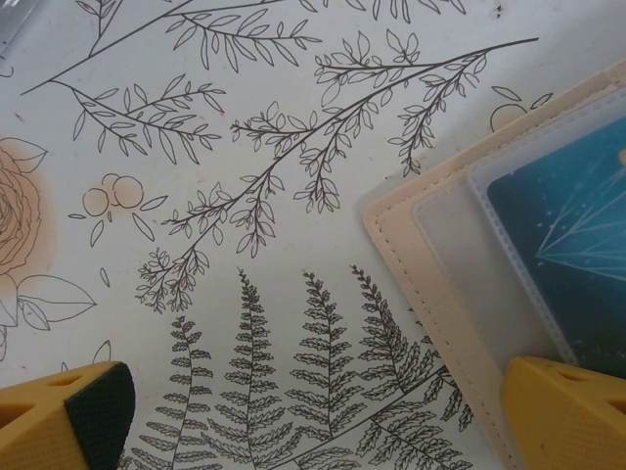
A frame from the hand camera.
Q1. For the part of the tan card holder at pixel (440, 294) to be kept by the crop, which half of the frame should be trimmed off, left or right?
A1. left

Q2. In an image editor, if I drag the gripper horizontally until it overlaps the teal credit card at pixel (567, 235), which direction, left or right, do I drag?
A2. right

